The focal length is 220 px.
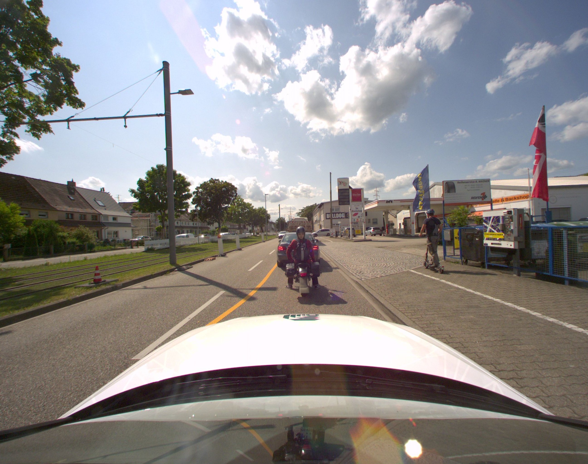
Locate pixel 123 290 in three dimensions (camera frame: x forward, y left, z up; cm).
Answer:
(656, 520, -175)

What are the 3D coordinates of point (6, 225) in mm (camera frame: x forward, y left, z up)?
(21601, 28671, 541)

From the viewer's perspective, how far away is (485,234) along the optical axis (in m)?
6.49

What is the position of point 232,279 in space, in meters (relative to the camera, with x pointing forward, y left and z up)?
(7.13, 2.12, -1.55)

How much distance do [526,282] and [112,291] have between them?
35.8 feet

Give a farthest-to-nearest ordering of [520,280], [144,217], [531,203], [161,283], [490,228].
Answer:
[144,217], [531,203], [161,283], [490,228], [520,280]

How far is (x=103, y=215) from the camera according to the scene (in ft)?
123

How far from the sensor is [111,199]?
43366 millimetres

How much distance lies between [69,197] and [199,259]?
3805 cm

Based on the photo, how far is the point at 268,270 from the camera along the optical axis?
862 centimetres

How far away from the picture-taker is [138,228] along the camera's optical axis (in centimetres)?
4871

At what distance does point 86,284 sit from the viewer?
6998 mm

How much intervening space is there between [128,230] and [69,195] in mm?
10327

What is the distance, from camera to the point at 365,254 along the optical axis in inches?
480

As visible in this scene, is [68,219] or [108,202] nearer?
[68,219]

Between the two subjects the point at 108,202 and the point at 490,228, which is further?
the point at 108,202

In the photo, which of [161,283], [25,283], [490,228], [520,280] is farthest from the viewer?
[25,283]

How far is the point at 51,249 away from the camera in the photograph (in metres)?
20.7

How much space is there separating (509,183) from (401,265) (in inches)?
1157

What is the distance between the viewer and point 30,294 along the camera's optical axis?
243 inches

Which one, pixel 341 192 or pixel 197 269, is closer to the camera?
pixel 197 269

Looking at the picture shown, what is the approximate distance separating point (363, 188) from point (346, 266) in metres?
19.1

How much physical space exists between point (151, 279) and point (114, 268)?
490cm
